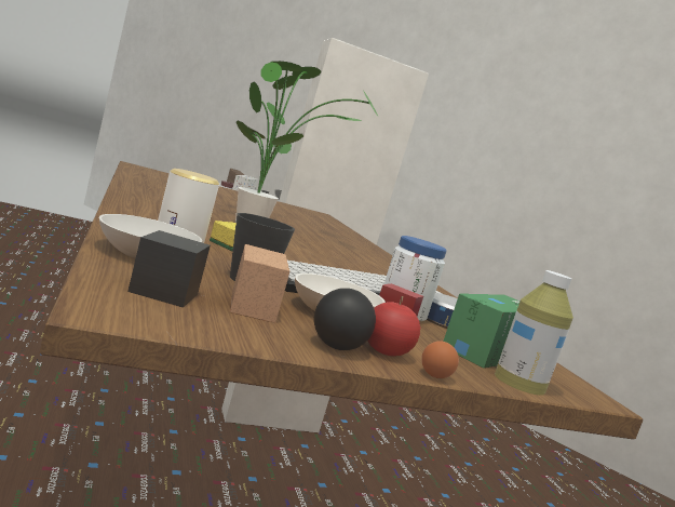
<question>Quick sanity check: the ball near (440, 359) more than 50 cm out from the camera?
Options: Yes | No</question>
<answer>Yes</answer>
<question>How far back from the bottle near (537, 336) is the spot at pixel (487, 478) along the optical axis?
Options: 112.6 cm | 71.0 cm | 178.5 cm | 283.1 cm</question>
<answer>178.5 cm</answer>
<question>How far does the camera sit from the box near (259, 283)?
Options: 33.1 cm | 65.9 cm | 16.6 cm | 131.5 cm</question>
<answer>65.9 cm</answer>
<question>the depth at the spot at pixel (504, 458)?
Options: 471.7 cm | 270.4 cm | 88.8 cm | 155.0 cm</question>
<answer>270.4 cm</answer>
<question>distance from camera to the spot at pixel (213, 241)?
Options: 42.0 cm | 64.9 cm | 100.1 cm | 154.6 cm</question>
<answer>100.1 cm</answer>
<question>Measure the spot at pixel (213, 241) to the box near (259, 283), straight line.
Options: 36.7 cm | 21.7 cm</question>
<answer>36.7 cm</answer>
